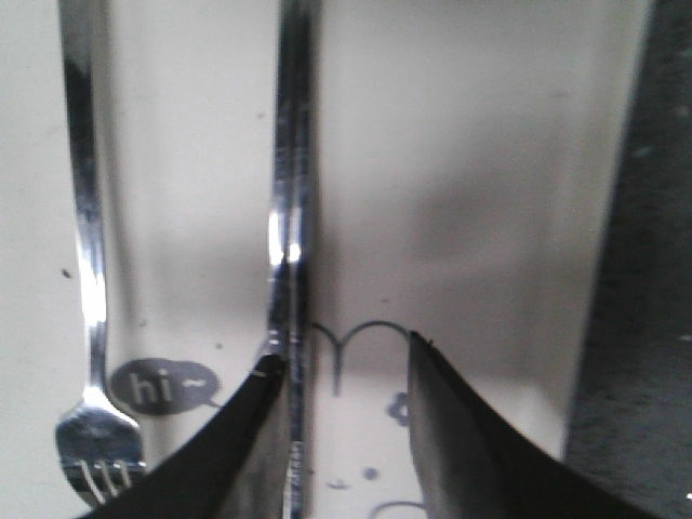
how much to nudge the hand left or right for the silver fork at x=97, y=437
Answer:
left: 7.0 cm
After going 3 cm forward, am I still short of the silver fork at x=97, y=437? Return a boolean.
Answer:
false
